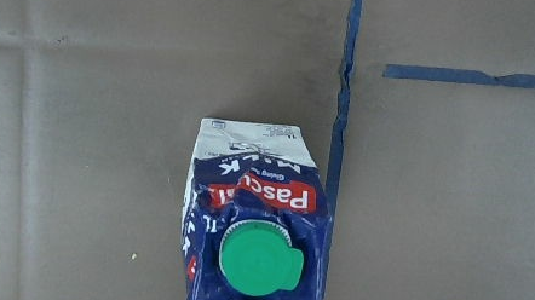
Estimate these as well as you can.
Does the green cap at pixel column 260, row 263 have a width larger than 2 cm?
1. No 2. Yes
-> 2. Yes
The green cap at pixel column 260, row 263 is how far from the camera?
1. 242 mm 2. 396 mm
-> 1. 242 mm
